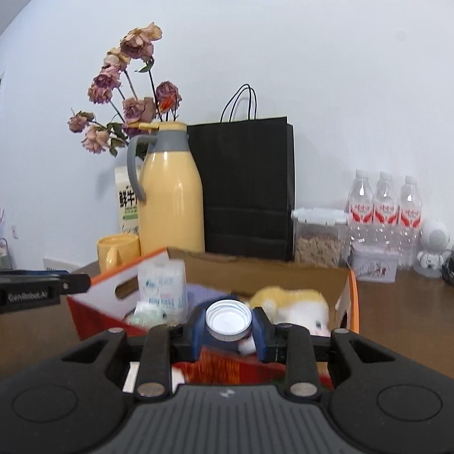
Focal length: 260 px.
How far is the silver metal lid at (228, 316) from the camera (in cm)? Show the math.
Real size ~ 2.1 cm
Endpoints: (228, 299), (228, 341)
Apparent size = 341 - 299 = 42 px
Distance from the camera = focal length * real size / apparent size = 260 * 2.1 / 42 = 13.0 cm
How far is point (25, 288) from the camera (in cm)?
12.3
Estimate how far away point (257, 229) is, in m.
0.57
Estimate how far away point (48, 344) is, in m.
0.28
